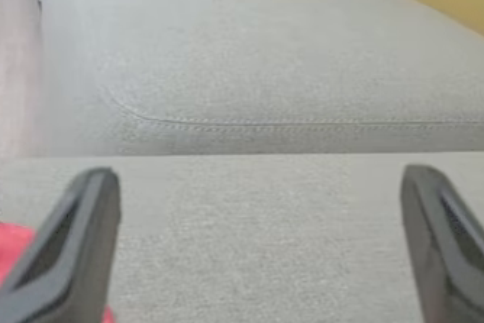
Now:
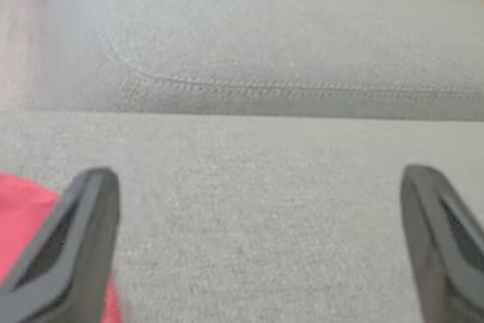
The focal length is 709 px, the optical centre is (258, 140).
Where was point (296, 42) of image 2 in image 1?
[287, 79]
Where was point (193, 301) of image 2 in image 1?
out of view
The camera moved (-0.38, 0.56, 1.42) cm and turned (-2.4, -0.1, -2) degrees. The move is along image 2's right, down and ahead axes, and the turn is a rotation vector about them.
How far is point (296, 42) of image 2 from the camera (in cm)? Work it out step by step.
Same point in image 1: (287, 79)
Lens distortion: small
With the camera's turn undone = (287, 79) rotated by (2.4, 0.1, 2) degrees = (291, 50)
Parallax in y = 50 − 42 = 8 px, too small to triangulate
Estimated depth ≈ 64.9 cm
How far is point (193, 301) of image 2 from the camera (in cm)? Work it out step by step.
Same point in image 1: out of view, so can't triangulate
Estimated depth ≈ 26.1 cm
